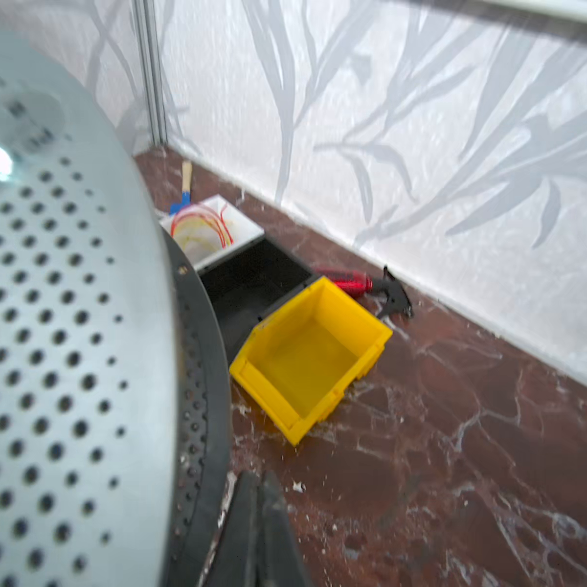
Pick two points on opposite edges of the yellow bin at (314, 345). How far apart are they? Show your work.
Actual span ≈ 18.4 cm
Opposite edges: (260, 405), (355, 301)
Span in the image = sqrt((355 - 260)^2 + (405 - 301)^2) = 141 px
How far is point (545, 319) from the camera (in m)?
0.53
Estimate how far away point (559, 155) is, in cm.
42.3
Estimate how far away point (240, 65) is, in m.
0.65
